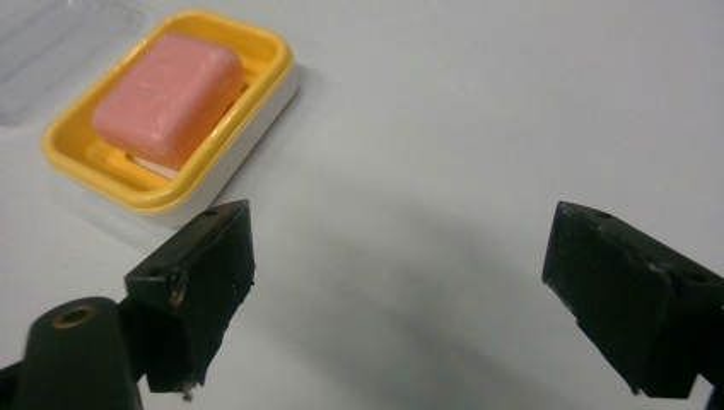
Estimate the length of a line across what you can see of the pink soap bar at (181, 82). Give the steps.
Physical size ~ 7.7 cm
Edge pixels: (127, 151), (213, 43)
Size in pixels = sqrt((213 - 127)**2 + (151 - 43)**2) = 138 px
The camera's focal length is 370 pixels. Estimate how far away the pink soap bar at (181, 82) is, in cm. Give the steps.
Distance from the camera = focal length * physical size / size in pixels = 370 * 7.7 / 138 = 20.6 cm
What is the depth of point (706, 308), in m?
0.06
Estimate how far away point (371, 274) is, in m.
0.19
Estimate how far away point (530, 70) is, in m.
0.25
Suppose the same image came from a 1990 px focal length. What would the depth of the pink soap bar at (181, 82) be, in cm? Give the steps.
Distance from the camera = focal length * physical size / size in pixels = 1990 * 7.7 / 138 = 111.0 cm
